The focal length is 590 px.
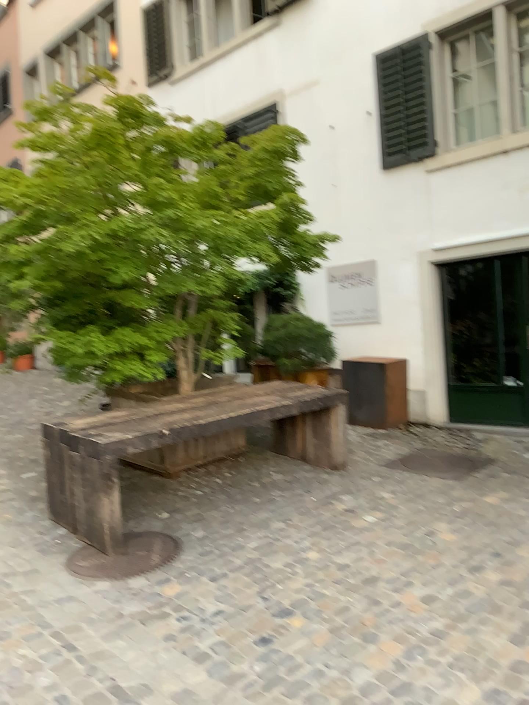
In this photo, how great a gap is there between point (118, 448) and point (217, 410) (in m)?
0.97

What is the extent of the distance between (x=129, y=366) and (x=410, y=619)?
2.90 metres

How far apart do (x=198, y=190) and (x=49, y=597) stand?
3001 millimetres

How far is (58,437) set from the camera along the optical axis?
165 inches

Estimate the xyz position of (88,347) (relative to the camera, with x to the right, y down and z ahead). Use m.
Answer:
(-1.36, -0.03, 4.52)

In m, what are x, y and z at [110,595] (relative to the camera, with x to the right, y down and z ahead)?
(-0.85, 1.34, 3.23)

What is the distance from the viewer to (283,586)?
324cm

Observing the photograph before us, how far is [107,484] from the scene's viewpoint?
3807mm

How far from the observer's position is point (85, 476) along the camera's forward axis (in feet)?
12.9

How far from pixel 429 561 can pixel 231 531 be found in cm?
133

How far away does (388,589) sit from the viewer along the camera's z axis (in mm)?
3152

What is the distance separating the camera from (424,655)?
101 inches

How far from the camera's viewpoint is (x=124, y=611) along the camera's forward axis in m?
3.05

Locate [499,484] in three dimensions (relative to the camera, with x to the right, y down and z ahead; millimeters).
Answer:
(1898, 1094, 4789)

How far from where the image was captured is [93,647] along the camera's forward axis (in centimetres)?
272

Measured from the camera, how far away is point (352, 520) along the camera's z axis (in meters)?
4.14

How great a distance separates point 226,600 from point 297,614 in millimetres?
408
